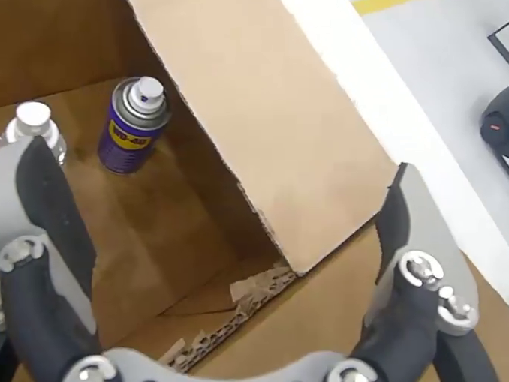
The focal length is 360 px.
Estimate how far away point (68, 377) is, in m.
0.061
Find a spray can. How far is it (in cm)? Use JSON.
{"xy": [137, 121], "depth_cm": 25.7}
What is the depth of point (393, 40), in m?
1.858
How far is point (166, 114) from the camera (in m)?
0.266
